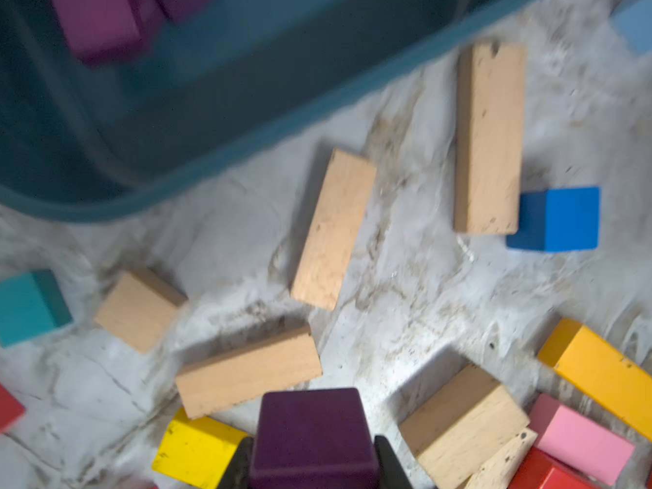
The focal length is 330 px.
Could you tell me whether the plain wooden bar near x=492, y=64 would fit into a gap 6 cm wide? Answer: yes
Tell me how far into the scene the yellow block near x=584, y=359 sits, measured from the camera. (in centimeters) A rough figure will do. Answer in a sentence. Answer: In camera coordinates, the yellow block near x=584, y=359 has a depth of 18 cm.
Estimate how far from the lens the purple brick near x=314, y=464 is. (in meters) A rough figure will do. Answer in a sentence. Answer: The camera sees the purple brick near x=314, y=464 at a depth of 0.07 m.
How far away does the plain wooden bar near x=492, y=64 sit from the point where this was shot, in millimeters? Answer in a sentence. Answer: The plain wooden bar near x=492, y=64 sits 157 mm from the camera.
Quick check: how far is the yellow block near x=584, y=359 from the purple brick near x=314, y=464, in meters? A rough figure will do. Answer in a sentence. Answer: Measured point to point, the yellow block near x=584, y=359 and the purple brick near x=314, y=464 are 0.18 m apart.
